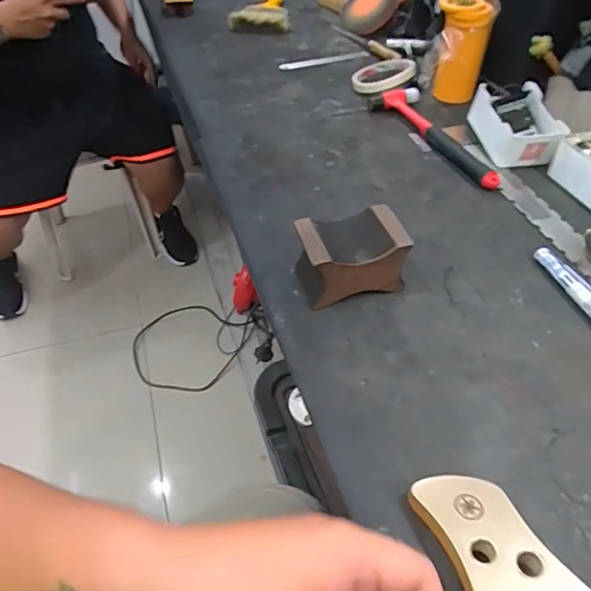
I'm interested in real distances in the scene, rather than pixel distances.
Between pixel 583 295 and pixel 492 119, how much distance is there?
0.881 feet

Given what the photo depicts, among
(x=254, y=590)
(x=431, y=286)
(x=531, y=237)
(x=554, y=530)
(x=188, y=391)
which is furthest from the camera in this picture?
(x=188, y=391)

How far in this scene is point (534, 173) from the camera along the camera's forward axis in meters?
0.60

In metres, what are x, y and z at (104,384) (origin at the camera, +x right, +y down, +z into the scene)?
(-0.521, 0.244, 1.329)

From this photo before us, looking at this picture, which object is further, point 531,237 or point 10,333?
point 10,333

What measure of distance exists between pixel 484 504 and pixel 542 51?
0.58 m

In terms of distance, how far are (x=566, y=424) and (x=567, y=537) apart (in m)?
0.09

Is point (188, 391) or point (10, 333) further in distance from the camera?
point (10, 333)

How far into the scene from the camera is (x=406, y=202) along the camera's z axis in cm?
55.8

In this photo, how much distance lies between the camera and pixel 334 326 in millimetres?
432

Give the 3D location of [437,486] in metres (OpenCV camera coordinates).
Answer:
(0.093, 0.125, 0.319)

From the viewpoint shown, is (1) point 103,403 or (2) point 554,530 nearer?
(2) point 554,530

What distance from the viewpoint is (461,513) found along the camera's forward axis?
0.31 meters

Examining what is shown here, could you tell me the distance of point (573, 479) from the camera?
13.37 inches

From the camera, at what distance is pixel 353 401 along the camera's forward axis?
0.38 m

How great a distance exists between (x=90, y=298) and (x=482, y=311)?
1.38m

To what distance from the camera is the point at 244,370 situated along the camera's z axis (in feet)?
4.25

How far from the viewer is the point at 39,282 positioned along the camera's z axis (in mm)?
1630

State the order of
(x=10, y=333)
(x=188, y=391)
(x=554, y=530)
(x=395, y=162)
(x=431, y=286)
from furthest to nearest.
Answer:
(x=10, y=333), (x=188, y=391), (x=395, y=162), (x=431, y=286), (x=554, y=530)

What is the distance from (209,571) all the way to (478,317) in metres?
0.32

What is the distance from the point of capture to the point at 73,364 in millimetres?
1369

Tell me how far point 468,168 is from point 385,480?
1.361ft

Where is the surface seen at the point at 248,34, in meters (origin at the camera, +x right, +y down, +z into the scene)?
(-0.090, -0.495, 0.922)
